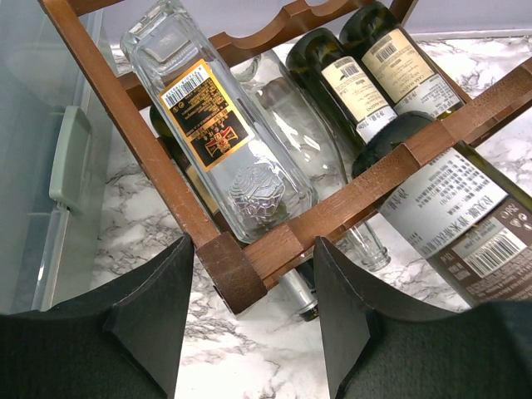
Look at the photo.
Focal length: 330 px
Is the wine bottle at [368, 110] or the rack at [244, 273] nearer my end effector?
The rack.
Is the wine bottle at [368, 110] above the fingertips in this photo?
Yes.
